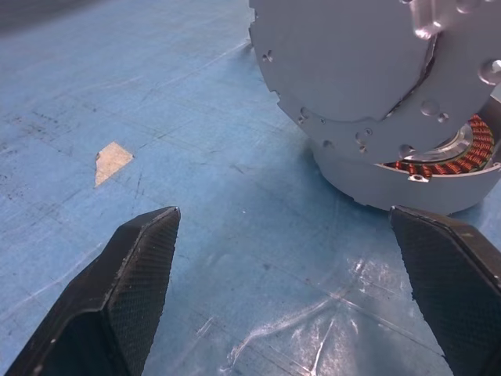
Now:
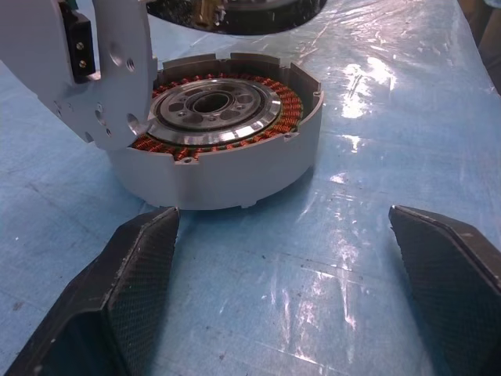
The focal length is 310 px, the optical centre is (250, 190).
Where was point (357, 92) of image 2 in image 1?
out of view
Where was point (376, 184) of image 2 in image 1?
out of view
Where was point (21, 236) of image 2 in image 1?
[247, 211]
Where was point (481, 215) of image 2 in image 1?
out of view
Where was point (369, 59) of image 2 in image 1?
out of view
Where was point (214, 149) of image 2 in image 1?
[422, 166]
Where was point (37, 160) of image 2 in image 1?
[229, 143]
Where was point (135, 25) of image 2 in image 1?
[467, 97]
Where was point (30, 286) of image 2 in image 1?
[270, 252]
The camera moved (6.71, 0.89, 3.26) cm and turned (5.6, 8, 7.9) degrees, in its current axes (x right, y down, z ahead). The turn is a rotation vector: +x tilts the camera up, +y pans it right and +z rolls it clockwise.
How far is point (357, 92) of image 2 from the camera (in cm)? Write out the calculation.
In image 1: out of view, so can't triangulate
Estimated depth ≈ 19.7 cm
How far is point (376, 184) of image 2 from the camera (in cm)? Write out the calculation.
In image 1: out of view, so can't triangulate
Estimated depth ≈ 13.0 cm
